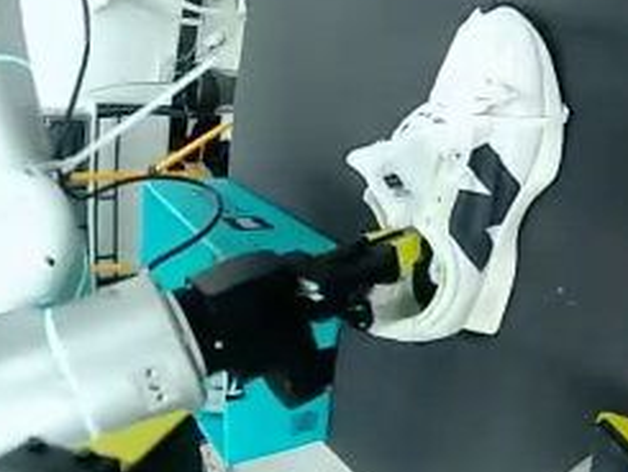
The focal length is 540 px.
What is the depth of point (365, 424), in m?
0.66
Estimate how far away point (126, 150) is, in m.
3.06
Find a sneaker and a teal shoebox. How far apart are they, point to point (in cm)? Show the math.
Sneaker: pixel (470, 157), depth ≈ 41.0 cm
Teal shoebox: pixel (249, 424), depth ≈ 63.1 cm
Offset across the image ≈ 38.0 cm
Depth offset = 63.1 - 41.0 = 22.1 cm
Distance = sqrt(offset across the image^2 + depth offset^2) = sqrt(38.0^2 + 22.1^2) = 44.0 cm
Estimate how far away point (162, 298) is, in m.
0.30
